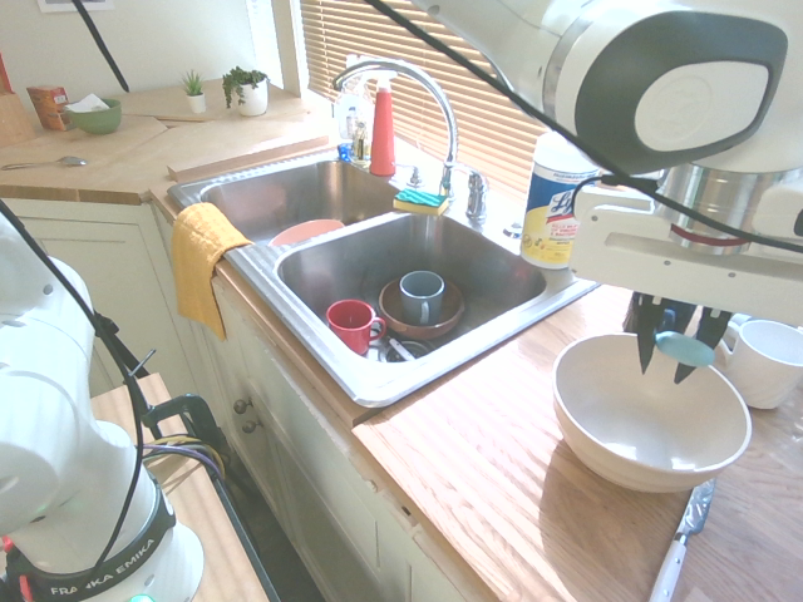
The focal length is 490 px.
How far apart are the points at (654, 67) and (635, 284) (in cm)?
20.8
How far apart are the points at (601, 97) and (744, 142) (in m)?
0.09
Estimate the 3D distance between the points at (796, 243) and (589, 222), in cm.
13.5
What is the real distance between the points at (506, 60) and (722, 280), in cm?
23.0
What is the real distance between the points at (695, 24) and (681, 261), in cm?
19.0
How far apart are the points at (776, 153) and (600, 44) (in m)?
0.13
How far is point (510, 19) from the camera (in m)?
0.34
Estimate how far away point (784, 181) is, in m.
0.30
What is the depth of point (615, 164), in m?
0.28
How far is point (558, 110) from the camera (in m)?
0.29
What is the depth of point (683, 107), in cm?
25.5
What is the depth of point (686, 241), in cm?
37.2
